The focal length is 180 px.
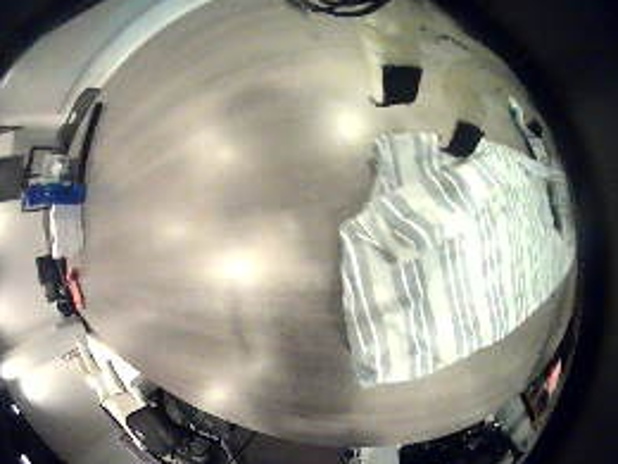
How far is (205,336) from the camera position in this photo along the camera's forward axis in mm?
213

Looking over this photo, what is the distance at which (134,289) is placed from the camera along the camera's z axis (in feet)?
0.789

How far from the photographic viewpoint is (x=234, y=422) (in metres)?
0.206

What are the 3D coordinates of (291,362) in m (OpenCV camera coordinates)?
(-0.016, 0.172, 0.195)

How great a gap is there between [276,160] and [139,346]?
0.514 metres

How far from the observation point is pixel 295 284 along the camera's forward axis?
0.645 feet

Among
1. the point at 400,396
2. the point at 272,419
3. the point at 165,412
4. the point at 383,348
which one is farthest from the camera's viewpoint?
the point at 165,412

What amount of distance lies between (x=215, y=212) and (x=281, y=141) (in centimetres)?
12.1

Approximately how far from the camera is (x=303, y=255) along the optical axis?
19.6cm

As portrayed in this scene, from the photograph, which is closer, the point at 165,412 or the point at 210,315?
the point at 210,315

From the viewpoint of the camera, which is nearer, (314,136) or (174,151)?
(314,136)

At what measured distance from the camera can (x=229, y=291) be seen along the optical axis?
0.208 m

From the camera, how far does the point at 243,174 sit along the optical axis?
20.8cm

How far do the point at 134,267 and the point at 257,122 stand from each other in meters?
0.347

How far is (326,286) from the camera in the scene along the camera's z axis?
0.192 metres

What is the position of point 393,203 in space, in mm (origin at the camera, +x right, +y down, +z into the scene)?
(75, -27, 158)

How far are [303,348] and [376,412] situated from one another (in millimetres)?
166

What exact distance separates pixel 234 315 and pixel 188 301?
0.086 m

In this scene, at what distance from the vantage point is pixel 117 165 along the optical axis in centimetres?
25.5

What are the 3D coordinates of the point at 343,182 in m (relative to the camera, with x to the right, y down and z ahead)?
(0.037, -0.053, 0.192)

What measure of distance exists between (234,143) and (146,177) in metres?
0.192

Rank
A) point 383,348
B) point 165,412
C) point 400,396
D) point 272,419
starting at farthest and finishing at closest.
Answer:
point 165,412 > point 272,419 > point 400,396 > point 383,348

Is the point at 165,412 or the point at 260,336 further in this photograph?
the point at 165,412
